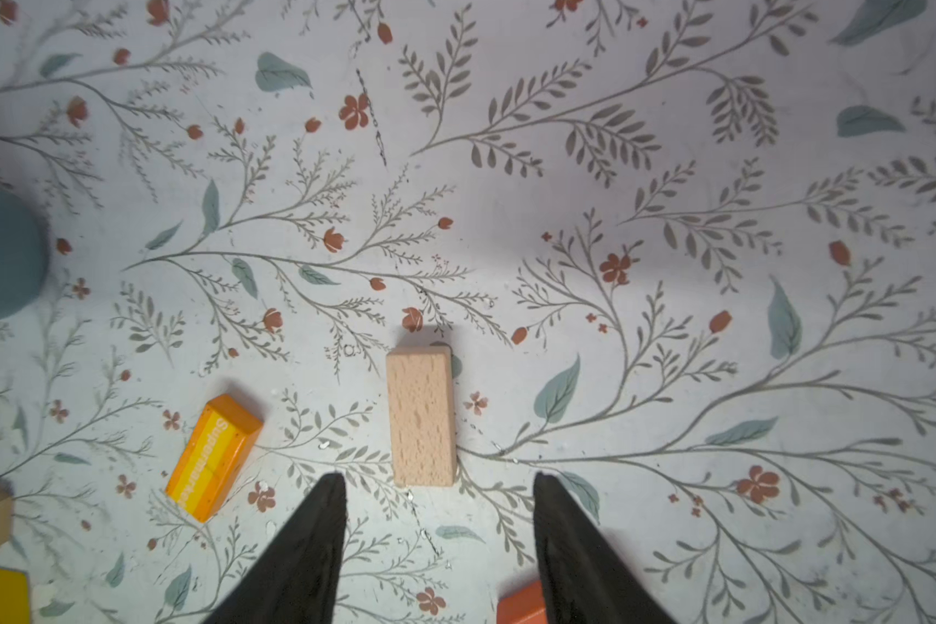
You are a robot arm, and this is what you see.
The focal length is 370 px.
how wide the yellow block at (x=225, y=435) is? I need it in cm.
In reality, the yellow block at (x=225, y=435) is 3.1 cm wide.
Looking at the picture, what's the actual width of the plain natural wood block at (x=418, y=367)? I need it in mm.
The plain natural wood block at (x=418, y=367) is roughly 30 mm across.
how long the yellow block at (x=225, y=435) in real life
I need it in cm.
At its longest, the yellow block at (x=225, y=435) measures roughly 6.1 cm.
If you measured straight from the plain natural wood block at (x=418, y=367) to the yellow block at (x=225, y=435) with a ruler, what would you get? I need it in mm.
A string stretched from the plain natural wood block at (x=418, y=367) to the yellow block at (x=225, y=435) would measure 112 mm.
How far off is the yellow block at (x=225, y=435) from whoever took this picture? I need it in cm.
Along the camera's viewing axis, the yellow block at (x=225, y=435) is 19.2 cm out.
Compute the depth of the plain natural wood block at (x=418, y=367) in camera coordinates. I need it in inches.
From the viewpoint of this photo, the plain natural wood block at (x=418, y=367) is 6.7 in away.
